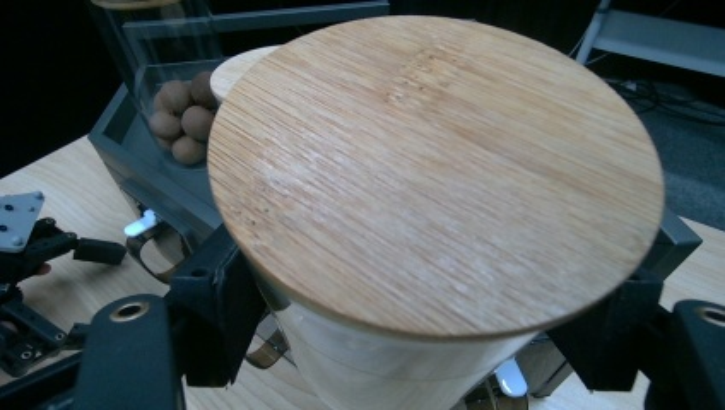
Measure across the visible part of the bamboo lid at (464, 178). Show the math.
Actual size: about 7.1 cm
Opposite edges: (211, 178), (660, 178)
Apparent size = 660 - 211 = 449 px
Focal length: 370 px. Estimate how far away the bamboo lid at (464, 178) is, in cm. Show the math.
Distance from the camera = focal length * actual size / apparent size = 370 * 7.1 / 449 = 5.9 cm
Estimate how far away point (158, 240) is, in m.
0.267
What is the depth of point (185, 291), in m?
0.068
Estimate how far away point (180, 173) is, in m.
0.268
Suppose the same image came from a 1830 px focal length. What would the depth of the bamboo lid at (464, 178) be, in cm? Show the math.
Distance from the camera = focal length * actual size / apparent size = 1830 * 7.1 / 449 = 28.9 cm
